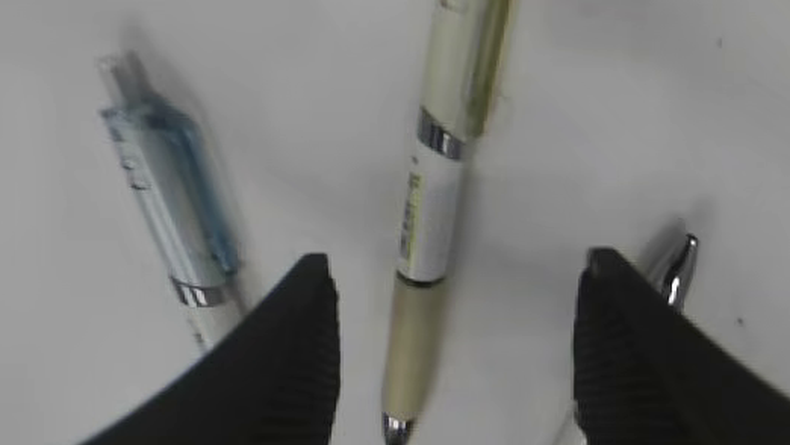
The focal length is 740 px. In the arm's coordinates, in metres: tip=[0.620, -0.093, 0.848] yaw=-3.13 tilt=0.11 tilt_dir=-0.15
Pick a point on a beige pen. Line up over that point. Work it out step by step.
Beige pen: pixel (442, 189)
Where the gripper would land: (470, 152)
Gap right in the picture ≈ -0.006 m
Gap up in the picture ≈ -0.009 m
Picture right, in the arm's axes = (cos(yaw), sin(yaw)) = (cos(-3.13), sin(-3.13)) = (-1.000, -0.012)
Picture up, in the arm's axes = (-sin(yaw), cos(yaw)) = (0.012, -1.000)
Move = gap right * picture right + gap up * picture up = -0.006 * (-1.000, -0.012) + (-0.009) * (0.012, -1.000) = (0.006, 0.009) m
Goal = tip + move = (0.620, -0.093) + (0.006, 0.009) = (0.626, -0.084) m
Length of the move = sqrt(0.006^2 + 0.009^2) = 0.011 m
Lined up already (within 0.02 m)? 0.011 < 0.02, so yes
